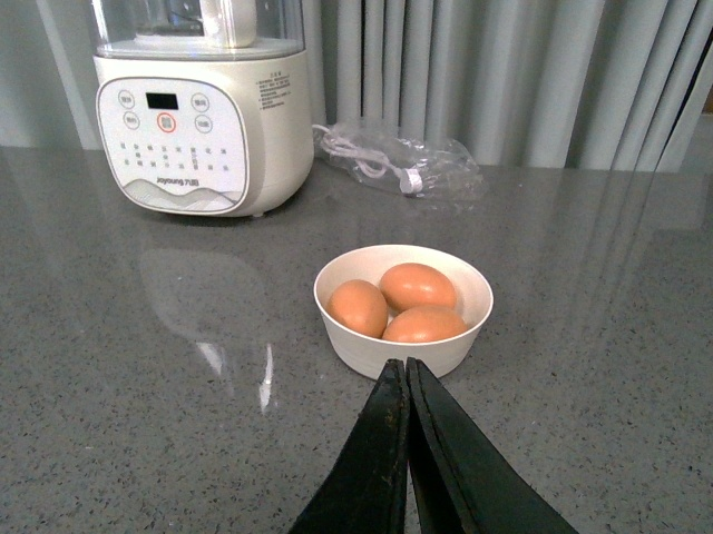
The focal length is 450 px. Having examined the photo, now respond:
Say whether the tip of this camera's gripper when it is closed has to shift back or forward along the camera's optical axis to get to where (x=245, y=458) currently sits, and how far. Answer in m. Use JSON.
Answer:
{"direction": "forward", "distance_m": 0.137}

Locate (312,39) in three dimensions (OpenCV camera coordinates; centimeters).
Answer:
(-6.2, -32.2, 60.8)

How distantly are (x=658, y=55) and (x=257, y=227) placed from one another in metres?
0.572

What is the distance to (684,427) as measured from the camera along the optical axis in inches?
10.16

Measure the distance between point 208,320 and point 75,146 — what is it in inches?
23.95

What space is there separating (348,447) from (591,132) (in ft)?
2.400

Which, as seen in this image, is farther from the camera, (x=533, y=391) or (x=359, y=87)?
(x=359, y=87)

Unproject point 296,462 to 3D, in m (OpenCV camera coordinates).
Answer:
(-0.032, 0.101, 0.236)

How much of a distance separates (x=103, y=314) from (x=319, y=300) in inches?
7.23

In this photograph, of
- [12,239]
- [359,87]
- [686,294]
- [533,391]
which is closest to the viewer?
[533,391]

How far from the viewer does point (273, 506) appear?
21.5cm

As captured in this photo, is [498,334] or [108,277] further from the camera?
[108,277]

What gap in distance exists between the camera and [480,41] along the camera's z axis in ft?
2.019

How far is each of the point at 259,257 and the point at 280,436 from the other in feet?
0.695

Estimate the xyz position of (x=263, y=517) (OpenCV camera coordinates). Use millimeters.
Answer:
(-45, 117, 210)

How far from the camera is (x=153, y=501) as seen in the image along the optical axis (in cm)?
21.7

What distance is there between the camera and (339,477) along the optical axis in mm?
65

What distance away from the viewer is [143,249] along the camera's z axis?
0.436 m

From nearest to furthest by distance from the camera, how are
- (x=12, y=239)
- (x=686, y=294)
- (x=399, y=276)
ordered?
(x=399, y=276)
(x=686, y=294)
(x=12, y=239)

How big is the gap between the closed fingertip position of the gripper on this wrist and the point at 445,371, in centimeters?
19.1

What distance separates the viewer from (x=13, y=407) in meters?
0.265

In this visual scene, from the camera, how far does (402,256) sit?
344 millimetres

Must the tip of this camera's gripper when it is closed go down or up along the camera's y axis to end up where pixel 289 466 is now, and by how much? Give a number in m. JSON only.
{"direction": "down", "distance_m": 0.080}

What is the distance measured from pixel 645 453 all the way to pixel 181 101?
1.436 ft

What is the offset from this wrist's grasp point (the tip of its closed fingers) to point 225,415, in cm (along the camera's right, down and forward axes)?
(-8.6, 6.2, 16.2)

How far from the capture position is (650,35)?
1.872 ft

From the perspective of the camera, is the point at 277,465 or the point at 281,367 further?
the point at 281,367
